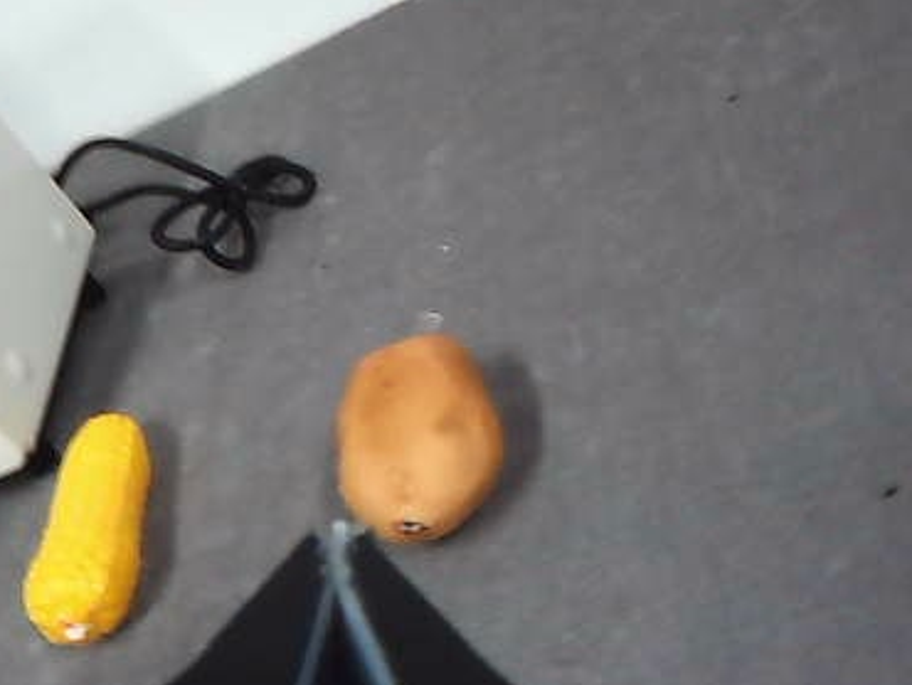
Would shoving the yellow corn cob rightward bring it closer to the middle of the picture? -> yes
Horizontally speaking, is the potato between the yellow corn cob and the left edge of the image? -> no
